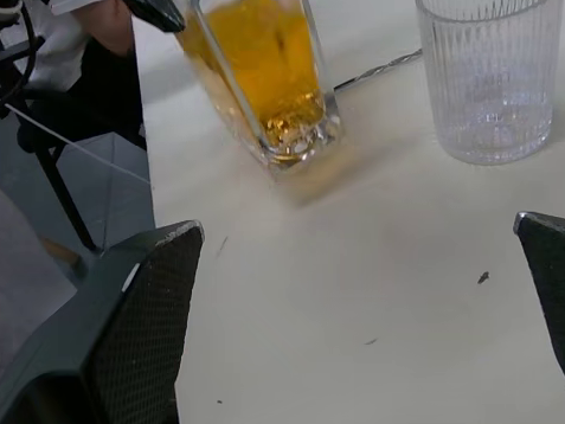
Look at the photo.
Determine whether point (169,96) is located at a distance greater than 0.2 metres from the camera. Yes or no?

yes

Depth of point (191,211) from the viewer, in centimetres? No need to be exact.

32

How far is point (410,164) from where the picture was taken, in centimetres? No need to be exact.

29

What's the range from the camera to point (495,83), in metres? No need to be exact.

0.22

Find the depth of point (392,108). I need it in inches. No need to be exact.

13

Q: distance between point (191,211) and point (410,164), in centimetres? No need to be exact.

15

